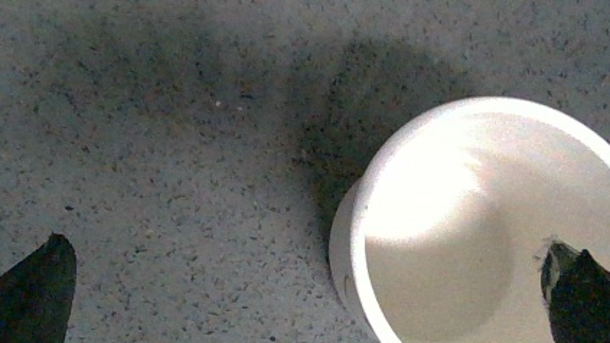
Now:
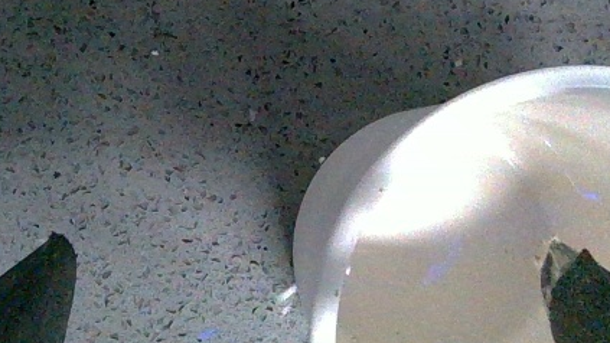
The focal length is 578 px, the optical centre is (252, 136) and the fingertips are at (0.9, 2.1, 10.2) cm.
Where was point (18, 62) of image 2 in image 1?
[146, 108]
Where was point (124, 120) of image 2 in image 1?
[216, 151]
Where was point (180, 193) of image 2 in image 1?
[251, 204]
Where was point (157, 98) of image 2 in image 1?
[239, 138]
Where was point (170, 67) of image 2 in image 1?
[250, 118]
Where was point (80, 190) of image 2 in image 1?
[180, 197]
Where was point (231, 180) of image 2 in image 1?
[287, 198]
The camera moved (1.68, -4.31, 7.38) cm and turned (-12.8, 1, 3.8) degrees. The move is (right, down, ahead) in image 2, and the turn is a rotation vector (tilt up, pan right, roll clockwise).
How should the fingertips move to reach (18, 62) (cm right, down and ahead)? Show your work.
Same point in image 1: (146, 108)
Lens distortion: small
Corrected for the turn = (146, 108) rotated by (12.8, -1, -3.8) degrees = (125, -17)
Shift in x = 125 − 18 = 107 px
Pixels from centre = 125 − 252 = -127 px
Depth = (focal length × move right − pixels from centre × move ahead) / shift = (578 × 1.68 − (-127) × 7.38) / 107 = (971.04 − (-937.26)) / 107 = 1908.3 / 107 = 17.8 cm
Right of the camera = (x − centre x) × depth / focal length = (18 − 252) × 17.8 / 578 = -7.2 cm
Down from the camera = (y − centre y) × depth / focal length = (62 − 136) × 17.8 / 578 = -2.3 cm
Offset = (right, down, depth) − fingertips = (-7.2, -2.3, 17.8) − (0.9, 2.1, 10.2) = (-8.1, -4.4, 7.6) cm
Between the fingers? no
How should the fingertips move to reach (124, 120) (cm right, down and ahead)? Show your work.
Same point in image 1: (216, 151)
Lens distortion: small
Corrected for the turn = (216, 151) rotated by (12.8, -1, -3.8) degrees = (202, 23)
Shift in y = 23 − 120 = -97 px
Pixels from centre = 23 − 136 = -113 px
Depth = (focal length × move down − pixels from centre × move ahead) / shift = (578 × (-4.31) − (-113) × 7.38) / (-97) = (-2491.18 − (-833.94)) / (-97) = -1657.24 / (-97) = 17.1 cm
Right of the camera = (x − centre x) × depth / focal length = (124 − 252) × 17.1 / 578 = -3.8 cm
Down from the camera = (y − centre y) × depth / focal length = (120 − 136) × 17.1 / 578 = -0.5 cm
Offset = (right, down, depth) − fingertips = (-3.8, -0.5, 17.1) − (0.9, 2.1, 10.2) = (-4.7, -2.6, 6.9) cm
Between the fingers? no
